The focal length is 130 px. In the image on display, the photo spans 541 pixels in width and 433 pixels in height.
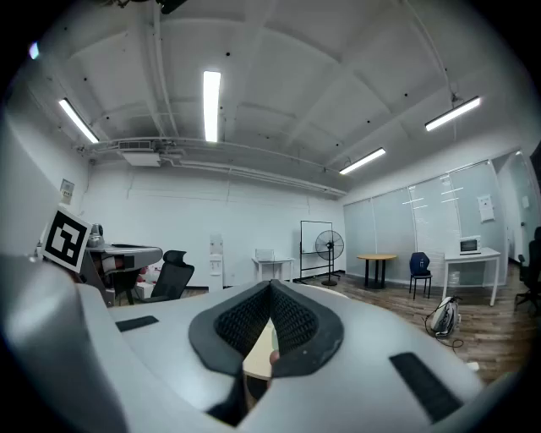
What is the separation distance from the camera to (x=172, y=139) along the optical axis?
5.867 feet

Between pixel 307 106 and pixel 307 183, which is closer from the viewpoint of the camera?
pixel 307 106

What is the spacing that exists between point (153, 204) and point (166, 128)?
170.3cm

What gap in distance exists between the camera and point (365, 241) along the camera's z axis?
3.21 m

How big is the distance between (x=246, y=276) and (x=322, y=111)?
3976mm

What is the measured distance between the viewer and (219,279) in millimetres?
2398

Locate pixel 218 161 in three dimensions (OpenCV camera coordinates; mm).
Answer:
(-1338, -1423, 2904)

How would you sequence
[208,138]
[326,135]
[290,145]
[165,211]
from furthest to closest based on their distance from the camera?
[290,145]
[326,135]
[165,211]
[208,138]

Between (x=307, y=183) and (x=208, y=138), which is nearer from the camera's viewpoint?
(x=208, y=138)

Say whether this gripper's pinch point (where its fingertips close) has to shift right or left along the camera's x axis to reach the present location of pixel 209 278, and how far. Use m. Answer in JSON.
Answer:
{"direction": "left", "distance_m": 1.280}

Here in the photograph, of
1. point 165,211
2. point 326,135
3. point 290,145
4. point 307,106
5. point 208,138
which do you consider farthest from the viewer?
point 290,145

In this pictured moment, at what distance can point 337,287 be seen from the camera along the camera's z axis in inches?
104.57

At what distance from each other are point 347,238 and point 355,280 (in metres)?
1.36

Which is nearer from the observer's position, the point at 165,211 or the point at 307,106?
the point at 307,106

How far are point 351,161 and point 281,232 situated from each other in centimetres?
305.3

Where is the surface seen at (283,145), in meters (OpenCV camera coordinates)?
(0.295, -1.872, 3.052)

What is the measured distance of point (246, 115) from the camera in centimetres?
223.9

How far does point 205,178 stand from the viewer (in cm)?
283.7

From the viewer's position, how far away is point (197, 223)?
2.61 metres

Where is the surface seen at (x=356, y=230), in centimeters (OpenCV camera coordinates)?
(260.5, 38.3, 354.8)

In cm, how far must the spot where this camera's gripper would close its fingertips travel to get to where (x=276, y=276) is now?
329.1

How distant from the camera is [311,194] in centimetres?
394.9

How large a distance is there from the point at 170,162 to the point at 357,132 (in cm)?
465.3

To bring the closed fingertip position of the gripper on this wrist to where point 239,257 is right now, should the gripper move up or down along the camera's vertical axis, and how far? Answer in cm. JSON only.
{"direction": "down", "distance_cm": 85.7}

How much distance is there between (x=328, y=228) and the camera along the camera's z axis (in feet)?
11.84

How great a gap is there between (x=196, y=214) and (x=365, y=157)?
3.85m

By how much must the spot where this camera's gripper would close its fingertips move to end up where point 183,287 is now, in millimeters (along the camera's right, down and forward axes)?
(-874, 638, 916)
